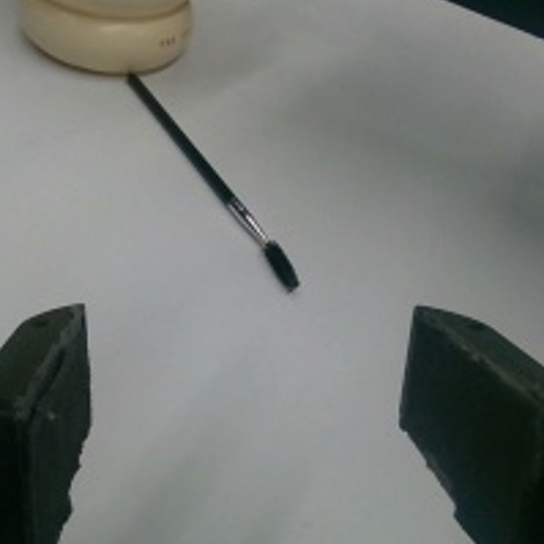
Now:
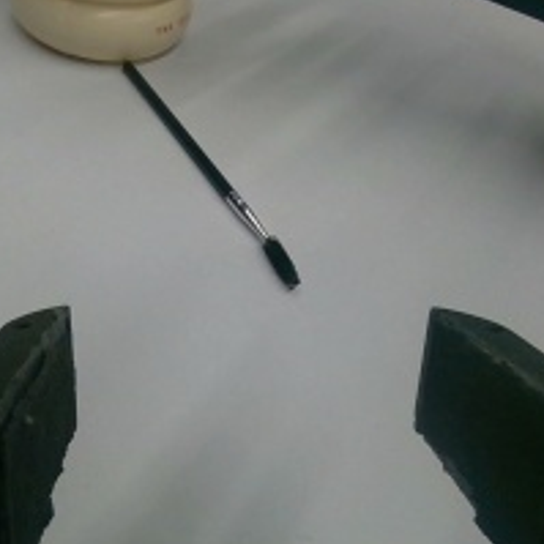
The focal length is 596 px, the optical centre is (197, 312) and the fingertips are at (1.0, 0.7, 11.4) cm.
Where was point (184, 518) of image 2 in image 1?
[189, 511]
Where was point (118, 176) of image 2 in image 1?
[125, 183]
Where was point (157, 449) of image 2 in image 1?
[164, 445]
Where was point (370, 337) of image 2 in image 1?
[364, 338]
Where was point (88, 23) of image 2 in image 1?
[94, 36]
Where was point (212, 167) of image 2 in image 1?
[215, 175]
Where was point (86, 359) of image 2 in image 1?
[95, 357]
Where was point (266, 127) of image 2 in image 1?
[266, 136]
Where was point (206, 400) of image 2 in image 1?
[210, 397]
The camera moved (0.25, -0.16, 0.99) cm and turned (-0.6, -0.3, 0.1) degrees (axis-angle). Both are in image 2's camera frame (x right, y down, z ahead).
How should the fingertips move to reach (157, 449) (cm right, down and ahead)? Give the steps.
In image 1: (164, 445)
Lens distortion: small
Without the rotation = (164, 445) rotated by (0.6, 0.3, -0.1) degrees = (167, 438)
Parallax in y = 438 - 449 = -11 px
Pixels from centre = 438 - 312 = 126 px
Depth = (focal length * move down - pixels from centre * move ahead) / parallax = (596 * (-0.16) - 126 * 0.99) / (-11) = (-95.36 - 124.74) / (-11) = -220.1 / (-11) = 20.0 cm
Right of the camera = (x - centre x) * depth / focal length = (157 - 197) * 20.0 / 596 = -1.3 cm
Down from the camera = (y - centre y) * depth / focal length = (449 - 312) * 20.0 / 596 = 4.6 cm
From the fingertips = (right, down, depth) - fingertips = (-1.3, 4.6, 20.0) - (1.0, 0.7, 11.4) = (-2.3, 3.9, 8.6) cm
Between the fingers? no
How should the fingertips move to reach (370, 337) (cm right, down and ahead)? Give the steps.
In image 1: (364, 338)
Lens distortion: small
Without the rotation = (364, 338) rotated by (0.6, 0.3, -0.1) degrees = (367, 331)
Parallax in y = 331 - 337 = -6 px, too small to triangulate
Depth: about 24.0 cm
Right of the camera = (x - centre x) * depth / focal length = (370 - 197) * 24.0 / 596 = 7.0 cm
Down from the camera = (y - centre y) * depth / focal length = (337 - 312) * 24.0 / 596 = 1.0 cm
From the fingertips = (right, down, depth) - fingertips = (7.0, 1.0, 24.0) - (1.0, 0.7, 11.4) = (6.0, 0.3, 12.6) cm
Between the fingers? no
